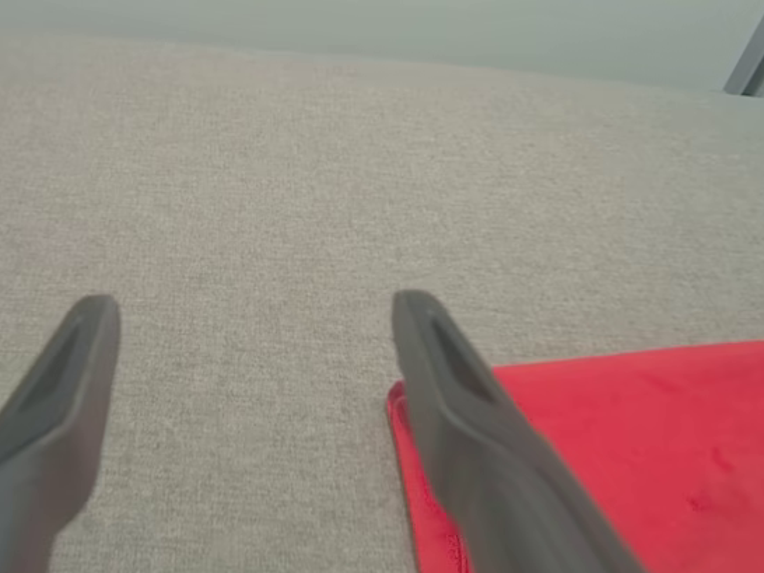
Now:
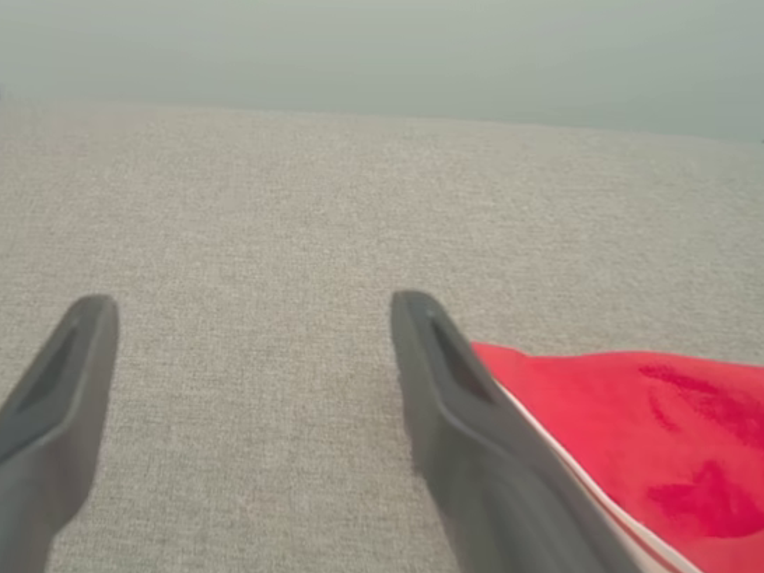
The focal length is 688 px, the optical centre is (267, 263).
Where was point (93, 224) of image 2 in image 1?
[27, 154]
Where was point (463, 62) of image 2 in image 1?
[415, 6]
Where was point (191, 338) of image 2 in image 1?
[126, 266]
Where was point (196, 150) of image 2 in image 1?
[137, 82]
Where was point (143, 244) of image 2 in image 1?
[79, 174]
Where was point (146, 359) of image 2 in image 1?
[79, 287]
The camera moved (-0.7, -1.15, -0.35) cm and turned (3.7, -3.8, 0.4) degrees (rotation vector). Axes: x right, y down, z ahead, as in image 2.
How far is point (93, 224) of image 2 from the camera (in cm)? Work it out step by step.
Same point in image 1: (27, 154)
Lens distortion: small
Corrected for the turn = (27, 154) rotated by (-3.7, 3.8, -0.4) degrees = (78, 202)
Parallax in y = 202 - 224 = -22 px
Pixels from centre = 202 - 263 = -61 px
Depth = (focal length × move down - pixels from centre × move ahead) / parallax = (688 × (-1.15) - (-61) × (-0.35)) / (-22) = (-791.2 - 21.35) / (-22) = -812.55 / (-22) = 36.9 cm
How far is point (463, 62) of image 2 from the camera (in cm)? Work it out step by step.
Same point in image 1: (415, 6)
Lens distortion: small
Corrected for the turn = (415, 6) rotated by (-3.7, 3.8, -0.4) degrees = (458, 51)
Parallax in y = 51 - 62 = -11 px
Pixels from centre = 51 - 263 = -212 px
Depth = (focal length × move down - pixels from centre × move ahead) / parallax = (688 × (-1.15) - (-212) × (-0.35)) / (-11) = (-791.2 - 74.2) / (-11) = -865.4 / (-11) = 78.7 cm
